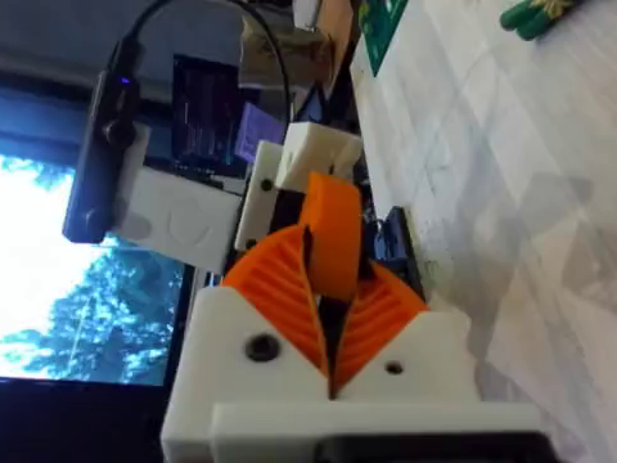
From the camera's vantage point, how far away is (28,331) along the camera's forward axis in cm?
346.9

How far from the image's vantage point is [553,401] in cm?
27.7

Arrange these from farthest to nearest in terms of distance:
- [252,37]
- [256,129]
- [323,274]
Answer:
[256,129] → [252,37] → [323,274]

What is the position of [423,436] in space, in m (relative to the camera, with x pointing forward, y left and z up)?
(0.107, -0.026, -0.047)

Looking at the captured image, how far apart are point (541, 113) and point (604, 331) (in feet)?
0.516

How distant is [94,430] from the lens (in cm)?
151.2

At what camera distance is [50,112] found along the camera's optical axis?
3264 millimetres

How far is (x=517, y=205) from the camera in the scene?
0.337 m

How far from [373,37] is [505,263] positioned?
0.519 m

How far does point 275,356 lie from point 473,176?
12.35 inches

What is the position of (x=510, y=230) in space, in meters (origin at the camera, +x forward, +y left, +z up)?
(0.341, -0.149, 0.001)

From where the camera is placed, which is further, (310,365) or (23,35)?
(23,35)

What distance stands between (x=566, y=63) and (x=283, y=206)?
212 mm

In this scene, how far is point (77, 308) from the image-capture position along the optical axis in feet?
11.804

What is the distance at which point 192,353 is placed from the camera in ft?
0.464

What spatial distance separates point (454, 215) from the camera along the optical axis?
0.425 m

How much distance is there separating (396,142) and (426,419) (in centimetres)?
51.6

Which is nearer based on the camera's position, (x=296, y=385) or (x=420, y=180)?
(x=296, y=385)

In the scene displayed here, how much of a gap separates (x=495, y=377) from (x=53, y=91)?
3.542 meters

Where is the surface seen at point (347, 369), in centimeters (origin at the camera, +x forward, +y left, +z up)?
(14.9, -1.2, -4.4)

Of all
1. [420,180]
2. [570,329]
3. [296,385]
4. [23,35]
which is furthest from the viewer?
[23,35]

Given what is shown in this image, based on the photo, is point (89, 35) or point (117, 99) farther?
point (89, 35)

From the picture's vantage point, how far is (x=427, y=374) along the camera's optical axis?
0.140 meters
